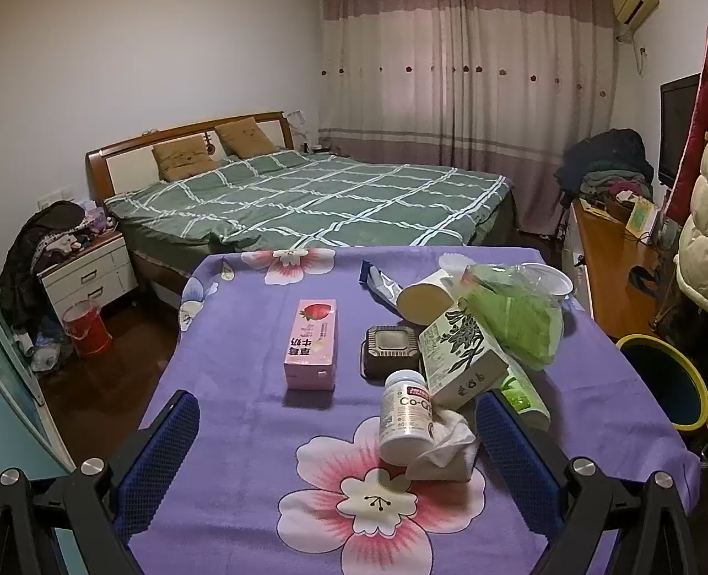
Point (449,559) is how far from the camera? 0.19 meters
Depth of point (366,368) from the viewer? 0.37 meters
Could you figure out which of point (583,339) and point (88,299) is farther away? point (88,299)
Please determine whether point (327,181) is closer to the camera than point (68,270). no
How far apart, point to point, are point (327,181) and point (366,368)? 1.85 meters
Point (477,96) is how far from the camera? 2.58 meters
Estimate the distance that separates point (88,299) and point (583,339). 2.15 meters
